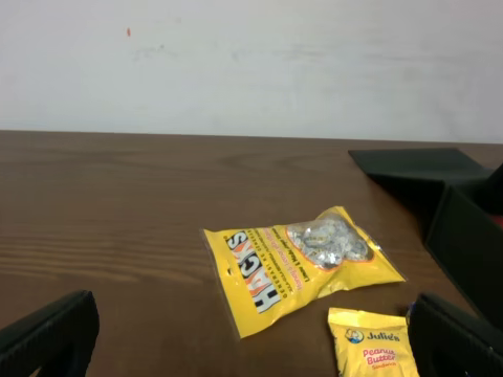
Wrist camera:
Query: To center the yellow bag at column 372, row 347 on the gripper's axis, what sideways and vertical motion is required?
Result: right by 87mm, down by 137mm
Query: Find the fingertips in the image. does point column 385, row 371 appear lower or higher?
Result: lower
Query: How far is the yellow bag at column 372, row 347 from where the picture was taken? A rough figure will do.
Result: 243mm
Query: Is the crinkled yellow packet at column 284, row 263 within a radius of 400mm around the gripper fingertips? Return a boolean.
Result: true
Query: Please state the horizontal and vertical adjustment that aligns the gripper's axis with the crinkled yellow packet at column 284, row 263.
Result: right by 30mm, down by 119mm
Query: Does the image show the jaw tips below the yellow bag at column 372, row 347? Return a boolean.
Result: false
